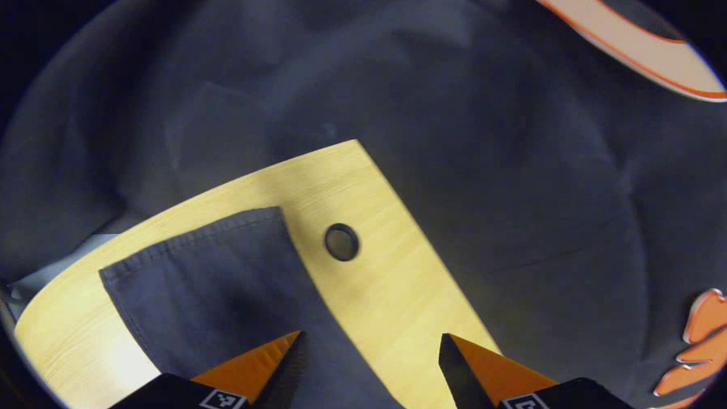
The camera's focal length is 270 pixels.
Point 201,92 appears at a camera distance of 17.6 inches.
Along the camera's viewing axis, point 264,75 is 17.5 inches out.
Going straight from point 526,322 to point 431,110 covers 17.7 inches.
